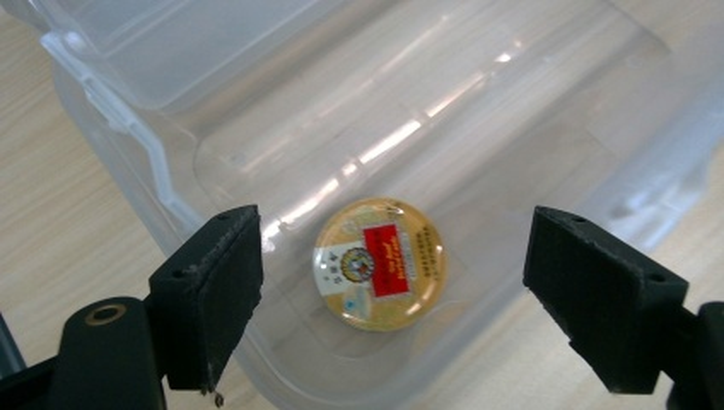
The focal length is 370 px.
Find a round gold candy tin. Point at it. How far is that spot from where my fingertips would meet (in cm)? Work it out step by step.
Where the fingertips would meet: pixel (393, 229), depth ≈ 11.4 cm
Round gold candy tin: pixel (381, 274), depth ≈ 19.2 cm
Forward = object depth - fingertip depth = 19.2 - 11.4 = 7.8 cm
Right of the fingertips ≈ 0.0 cm
Down from the fingertips ≈ 2.8 cm
Straight-line distance = √(forward² + right² + down²) = √(7.8² + 0.0² + 2.8²) = 8.3 cm
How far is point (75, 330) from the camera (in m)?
0.059
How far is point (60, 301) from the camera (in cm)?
22.1
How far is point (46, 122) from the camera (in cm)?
25.3
